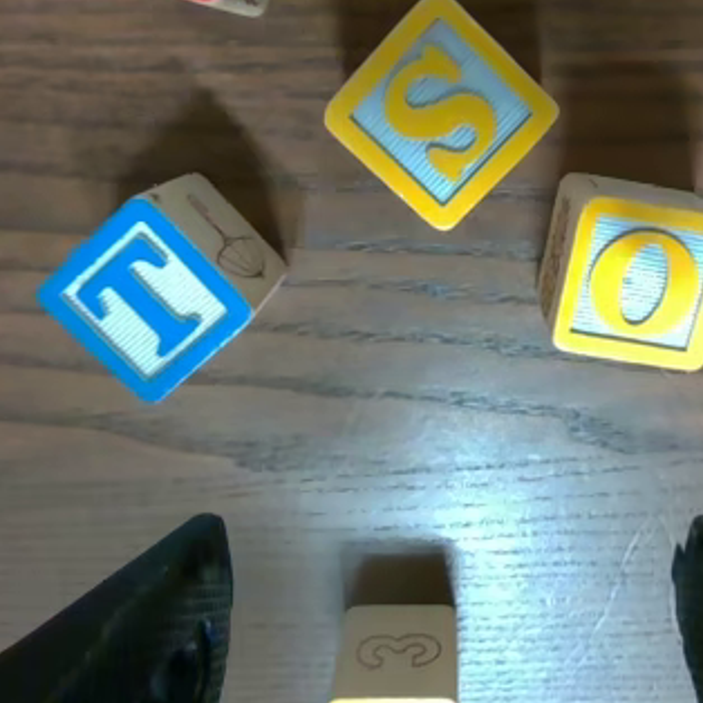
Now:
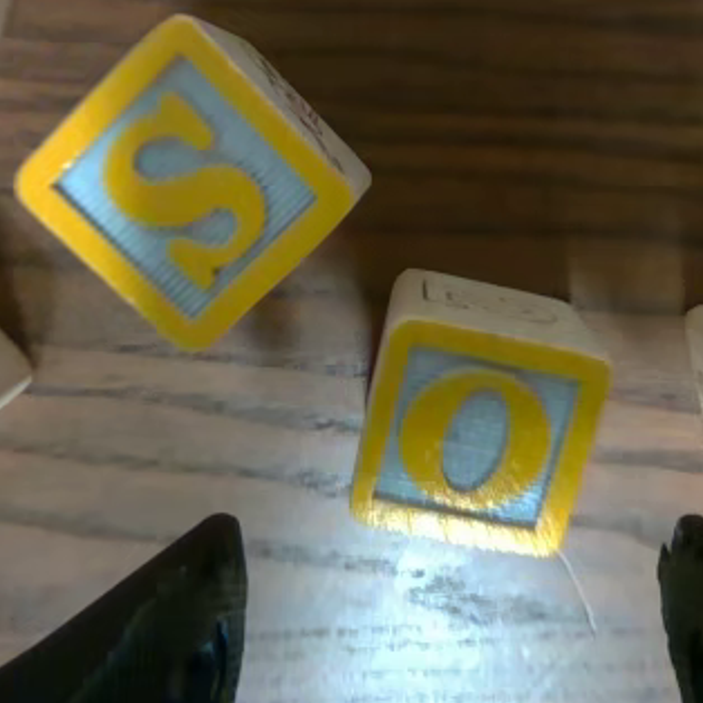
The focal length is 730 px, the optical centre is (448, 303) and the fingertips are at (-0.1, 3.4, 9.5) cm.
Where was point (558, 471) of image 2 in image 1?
out of view
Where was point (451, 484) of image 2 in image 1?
[626, 320]
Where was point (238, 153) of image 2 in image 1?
[476, 84]
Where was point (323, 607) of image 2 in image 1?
[504, 446]
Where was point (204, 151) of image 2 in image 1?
[453, 84]
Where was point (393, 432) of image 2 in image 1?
[584, 282]
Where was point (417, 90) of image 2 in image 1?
[576, 33]
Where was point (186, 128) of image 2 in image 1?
[440, 69]
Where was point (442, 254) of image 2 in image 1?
[594, 160]
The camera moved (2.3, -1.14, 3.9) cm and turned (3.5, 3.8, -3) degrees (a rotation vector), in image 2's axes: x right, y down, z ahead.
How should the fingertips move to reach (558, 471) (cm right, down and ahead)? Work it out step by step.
Match in image 1: out of view, so can't triangulate
Estimated depth ≈ 9.6 cm
Right of the camera = (x - centre x) * depth / focal length = (558 - 448) * 9.6 / 730 = 1.4 cm
Down from the camera = (y - centre y) * depth / focal length = (471 - 303) * 9.6 / 730 = 2.2 cm
From the fingertips = (right, down, depth) - fingertips = (1.4, 2.2, 9.6) - (-0.1, 3.4, 9.5) = (1.5, -1.2, 0.1) cm
Would the fingertips close on that exact spot? maybe
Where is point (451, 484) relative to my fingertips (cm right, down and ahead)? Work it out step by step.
Match in image 1: (626, 320)
Lens distortion: small
Without the rotation = (626, 320) rotated by (-3.5, -3.8, 3) degrees = (574, 372)
Disparity in x = 574 - 451 = 123 px
Pixels from centre = 574 - 448 = 126 px
Depth = (focal length * move right - pixels from centre * move ahead) / disparity = (730 * 2.3 - 126 * 3.9) / 123 = (1679 - 491.4) / 123 = 1187.6 / 123 = 9.7 cm
Right of the camera = (x - centre x) * depth / focal length = (451 - 448) * 9.7 / 730 = 0.0 cm
Down from the camera = (y - centre y) * depth / focal length = (484 - 303) * 9.7 / 730 = 2.4 cm
From the fingertips = (right, down, depth) - fingertips = (0.0, 2.4, 9.7) - (-0.1, 3.4, 9.5) = (0.1, -1.0, 0.2) cm
Would the fingertips close on that exact spot? maybe
